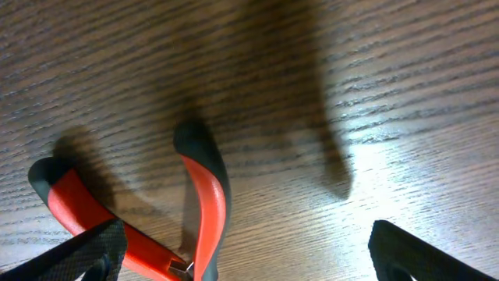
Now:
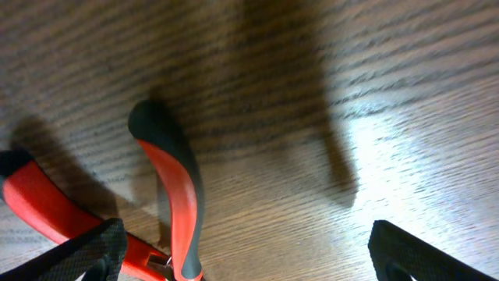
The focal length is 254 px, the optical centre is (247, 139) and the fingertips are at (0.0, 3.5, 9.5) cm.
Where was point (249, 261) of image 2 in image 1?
[262, 269]
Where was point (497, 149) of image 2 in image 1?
[496, 176]
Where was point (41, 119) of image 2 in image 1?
[86, 130]
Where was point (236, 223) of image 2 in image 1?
[255, 233]
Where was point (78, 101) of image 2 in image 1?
[123, 115]
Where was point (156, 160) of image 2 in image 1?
[194, 173]
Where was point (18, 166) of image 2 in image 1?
[61, 173]
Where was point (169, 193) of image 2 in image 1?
[201, 203]
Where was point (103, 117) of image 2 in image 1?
[144, 130]
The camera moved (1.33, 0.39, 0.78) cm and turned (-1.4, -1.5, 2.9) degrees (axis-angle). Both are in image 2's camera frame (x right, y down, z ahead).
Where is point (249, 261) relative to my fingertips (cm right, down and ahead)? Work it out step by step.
Same point in image 1: (262, 269)
Lens distortion: small
With the camera's turn undone = (262, 269) rotated by (1.4, 1.5, -2.9) degrees = (275, 260)
Shift in x = 275 - 249 = 26 px
Pixels from centre = 275 - 247 = 28 px
Depth = (focal length * move right - pixels from centre * move ahead) / shift = (254 * 1.33 - 28 * 0.78) / 26 = (337.82 - 21.84) / 26 = 315.98 / 26 = 12.2 cm
Right of the camera = (x - centre x) * depth / focal length = (249 - 247) * 12.2 / 254 = 0.1 cm
Down from the camera = (y - centre y) * depth / focal length = (261 - 139) * 12.2 / 254 = 5.9 cm
Offset = (right, down, depth) - fingertips = (0.1, 5.9, 12.2) - (0.0, 3.5, 9.5) = (0.1, 2.4, 2.7) cm
Is that point where the fingertips would close? no
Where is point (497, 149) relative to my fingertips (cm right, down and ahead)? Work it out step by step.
Same point in image 1: (496, 176)
Lens distortion: small
With the camera's turn undone = (496, 176) rotated by (1.4, 1.5, -2.9) degrees = (510, 157)
Shift in x = 510 - 497 = 13 px
Pixels from centre = 510 - 247 = 263 px
Depth = (focal length * move right - pixels from centre * move ahead) / shift = (254 * 1.33 - 263 * 0.78) / 13 = (337.82 - 205.14) / 13 = 132.68 / 13 = 10.2 cm
Right of the camera = (x - centre x) * depth / focal length = (497 - 247) * 10.2 / 254 = 10.0 cm
Down from the camera = (y - centre y) * depth / focal length = (149 - 139) * 10.2 / 254 = 0.4 cm
Offset = (right, down, depth) - fingertips = (10.0, 0.4, 10.2) - (0.0, 3.5, 9.5) = (10.0, -3.1, 0.7) cm
Is that point where the fingertips would close? no
